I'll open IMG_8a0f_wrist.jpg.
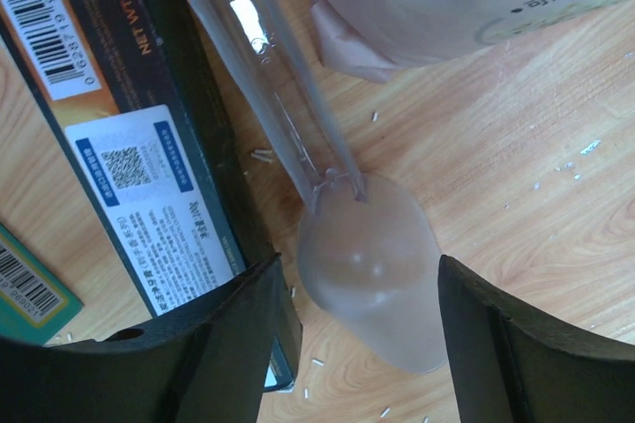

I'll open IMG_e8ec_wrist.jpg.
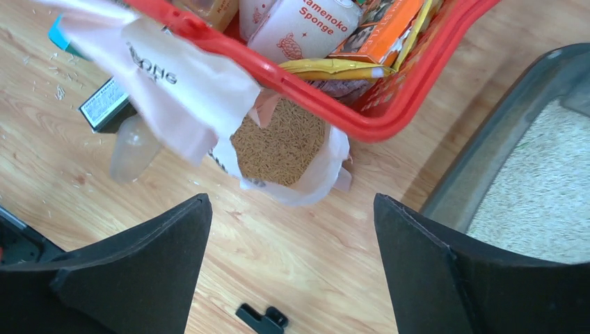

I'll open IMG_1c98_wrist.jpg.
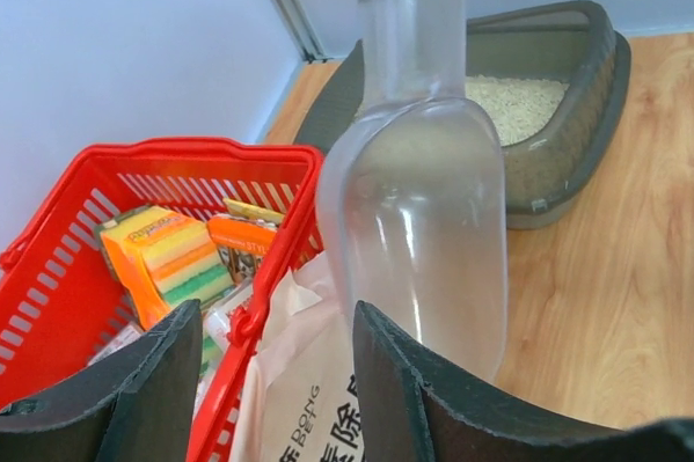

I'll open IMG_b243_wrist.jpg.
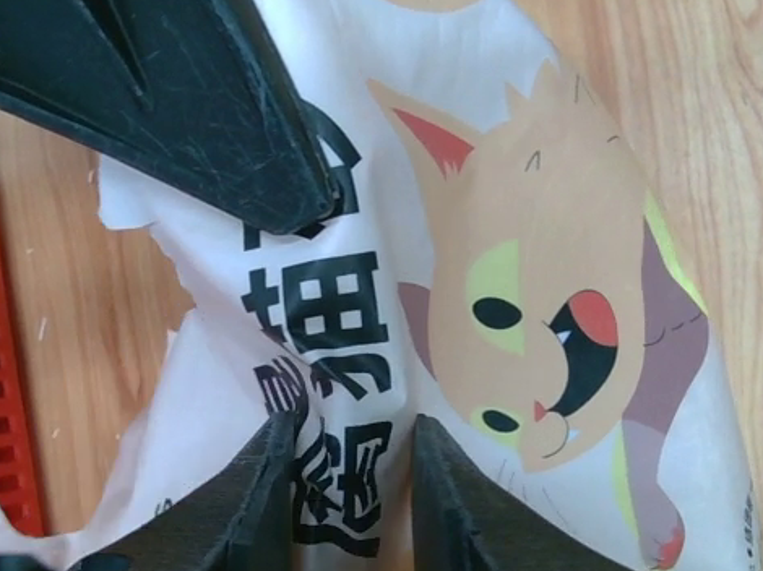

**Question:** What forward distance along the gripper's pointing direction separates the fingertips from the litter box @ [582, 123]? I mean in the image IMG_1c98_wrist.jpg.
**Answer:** 29.9 centimeters

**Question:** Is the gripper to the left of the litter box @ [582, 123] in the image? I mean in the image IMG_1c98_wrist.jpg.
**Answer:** Yes

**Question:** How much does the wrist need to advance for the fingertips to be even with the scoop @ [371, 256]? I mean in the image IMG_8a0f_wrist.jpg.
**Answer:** 0.6 centimeters

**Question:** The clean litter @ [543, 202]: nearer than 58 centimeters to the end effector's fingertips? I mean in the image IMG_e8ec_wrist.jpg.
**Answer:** Yes

